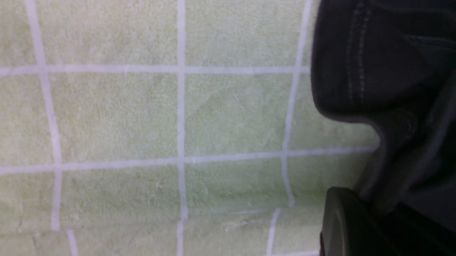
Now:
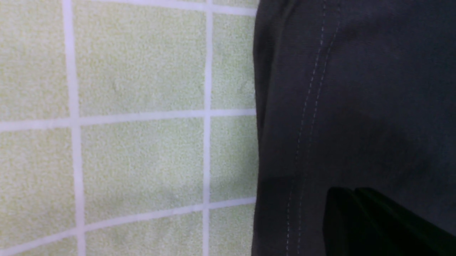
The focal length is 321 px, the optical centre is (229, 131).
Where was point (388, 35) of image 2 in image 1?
out of view
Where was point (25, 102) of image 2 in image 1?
out of view
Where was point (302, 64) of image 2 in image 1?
out of view
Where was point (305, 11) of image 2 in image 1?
out of view
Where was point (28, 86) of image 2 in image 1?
out of view
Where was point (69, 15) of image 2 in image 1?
out of view
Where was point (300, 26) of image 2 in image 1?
out of view
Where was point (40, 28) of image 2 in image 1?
out of view
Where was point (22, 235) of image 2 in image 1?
out of view
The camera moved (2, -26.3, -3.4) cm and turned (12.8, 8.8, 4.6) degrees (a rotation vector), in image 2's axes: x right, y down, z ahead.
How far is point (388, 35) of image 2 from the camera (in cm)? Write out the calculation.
Match in image 1: out of view, so can't triangulate
Estimated depth ≈ 14.6 cm
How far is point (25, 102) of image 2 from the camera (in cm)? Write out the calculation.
Match in image 1: out of view, so can't triangulate
Estimated depth ≈ 9.6 cm
